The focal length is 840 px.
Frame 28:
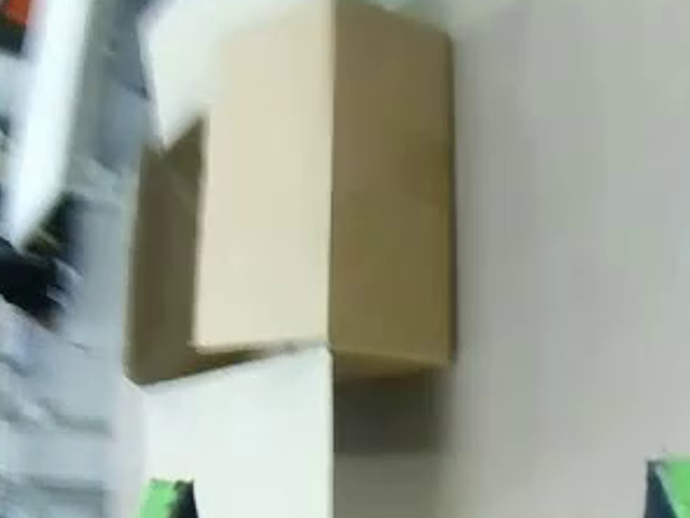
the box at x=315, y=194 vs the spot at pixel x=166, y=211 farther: the spot at pixel x=166, y=211
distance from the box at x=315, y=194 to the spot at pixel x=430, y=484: 211mm
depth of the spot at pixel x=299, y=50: 560mm
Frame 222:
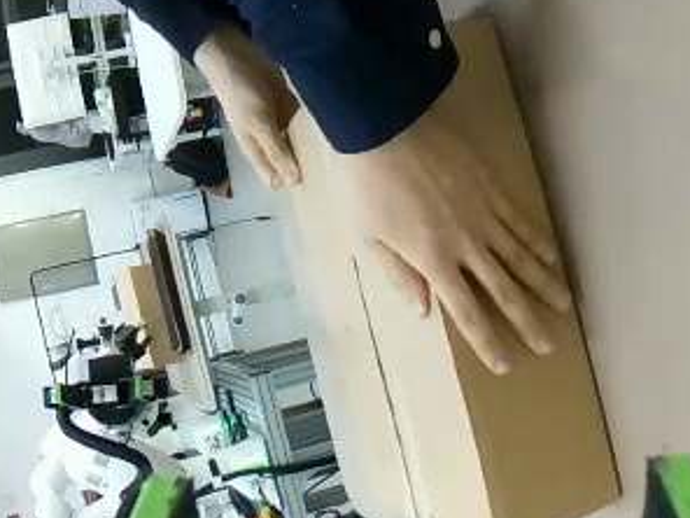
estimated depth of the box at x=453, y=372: 529mm
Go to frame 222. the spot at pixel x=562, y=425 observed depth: 544mm
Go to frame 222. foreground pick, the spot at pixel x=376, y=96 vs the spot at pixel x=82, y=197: the spot at pixel x=376, y=96
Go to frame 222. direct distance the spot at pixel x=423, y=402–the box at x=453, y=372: 63mm
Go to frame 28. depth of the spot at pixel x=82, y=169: 1830mm
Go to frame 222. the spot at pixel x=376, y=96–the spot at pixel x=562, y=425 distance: 250mm
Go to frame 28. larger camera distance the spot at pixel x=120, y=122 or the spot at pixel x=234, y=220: the spot at pixel x=120, y=122
